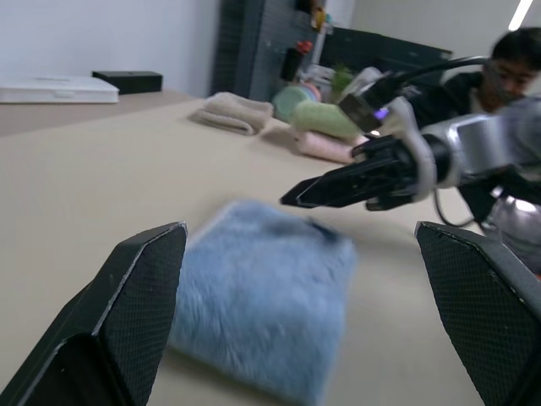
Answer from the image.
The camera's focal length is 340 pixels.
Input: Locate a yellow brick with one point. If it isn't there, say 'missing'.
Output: missing
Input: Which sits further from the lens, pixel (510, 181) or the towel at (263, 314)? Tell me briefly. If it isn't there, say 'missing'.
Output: That's pixel (510, 181).
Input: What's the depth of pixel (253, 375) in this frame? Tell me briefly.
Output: 16.6 centimetres, roughly.
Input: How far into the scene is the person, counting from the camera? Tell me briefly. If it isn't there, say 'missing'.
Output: Somewhere near 100.8 centimetres.
